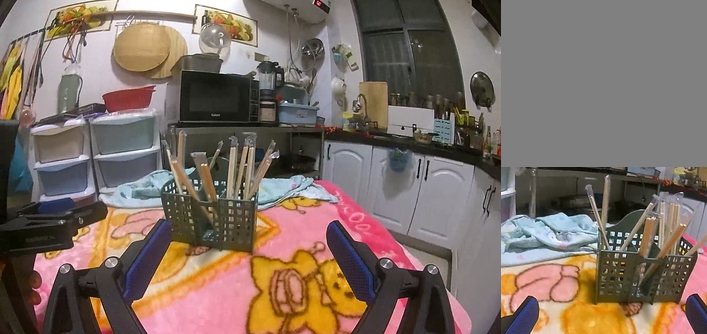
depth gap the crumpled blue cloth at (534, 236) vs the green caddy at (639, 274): 162 millimetres.
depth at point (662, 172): 1688 millimetres.
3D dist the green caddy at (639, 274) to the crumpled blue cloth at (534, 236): 309 millimetres.
